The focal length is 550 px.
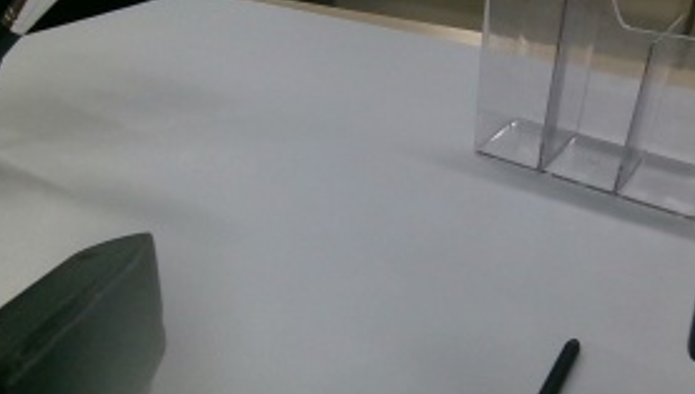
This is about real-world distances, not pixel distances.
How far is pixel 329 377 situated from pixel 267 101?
0.815ft

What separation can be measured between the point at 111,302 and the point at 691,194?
261 mm

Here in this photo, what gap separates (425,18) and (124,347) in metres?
1.713

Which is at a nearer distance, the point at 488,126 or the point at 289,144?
the point at 488,126

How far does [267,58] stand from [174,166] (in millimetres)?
182

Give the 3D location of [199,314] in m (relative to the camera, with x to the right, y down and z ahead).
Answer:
(-0.060, 0.048, 0.223)

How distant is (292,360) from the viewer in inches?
7.89

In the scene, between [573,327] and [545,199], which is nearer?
[573,327]

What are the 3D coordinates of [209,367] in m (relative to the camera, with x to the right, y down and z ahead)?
(-0.050, 0.063, 0.200)

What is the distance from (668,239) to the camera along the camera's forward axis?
0.243 meters

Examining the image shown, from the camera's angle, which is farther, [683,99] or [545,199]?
[545,199]

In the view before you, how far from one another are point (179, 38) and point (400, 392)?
44.7 centimetres

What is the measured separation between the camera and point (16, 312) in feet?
0.218

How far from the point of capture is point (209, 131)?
0.363 metres

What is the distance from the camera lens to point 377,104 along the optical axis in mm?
385

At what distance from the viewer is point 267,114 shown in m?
0.380

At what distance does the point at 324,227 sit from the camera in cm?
26.8

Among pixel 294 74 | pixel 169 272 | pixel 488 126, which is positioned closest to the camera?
pixel 169 272

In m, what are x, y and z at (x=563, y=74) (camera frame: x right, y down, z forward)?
(0.106, -0.060, 0.263)

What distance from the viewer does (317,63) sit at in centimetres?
45.6

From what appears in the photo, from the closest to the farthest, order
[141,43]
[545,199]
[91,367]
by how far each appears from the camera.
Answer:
[91,367] → [545,199] → [141,43]

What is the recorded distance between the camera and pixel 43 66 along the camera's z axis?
481mm

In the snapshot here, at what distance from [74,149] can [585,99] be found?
0.991ft
